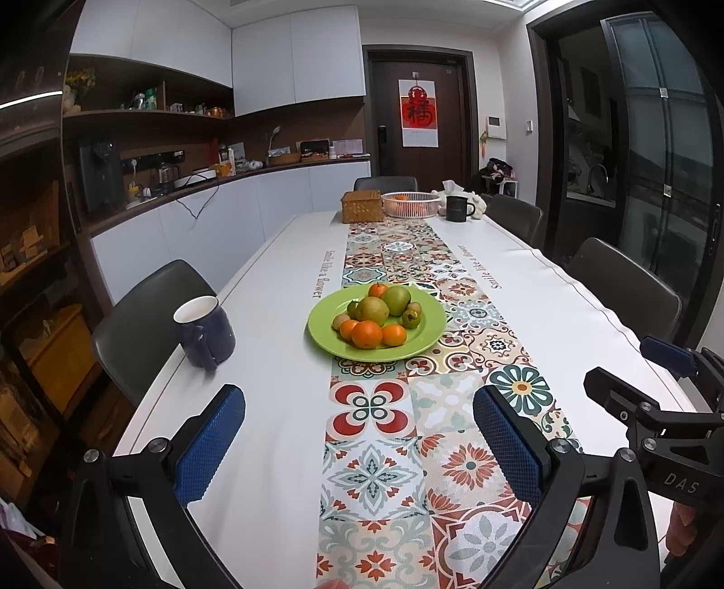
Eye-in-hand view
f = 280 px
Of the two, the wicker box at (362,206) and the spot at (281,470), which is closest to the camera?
The spot at (281,470) is the nearer one.
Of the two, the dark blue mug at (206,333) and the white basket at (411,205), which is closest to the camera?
The dark blue mug is the nearer one.
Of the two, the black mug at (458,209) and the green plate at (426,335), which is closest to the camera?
The green plate is the nearer one.
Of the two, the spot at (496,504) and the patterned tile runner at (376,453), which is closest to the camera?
The spot at (496,504) is the nearer one.
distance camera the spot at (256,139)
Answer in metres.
About 1.972 metres from the camera.
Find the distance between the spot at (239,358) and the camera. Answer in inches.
It's roughly 15.9 inches from the lens.
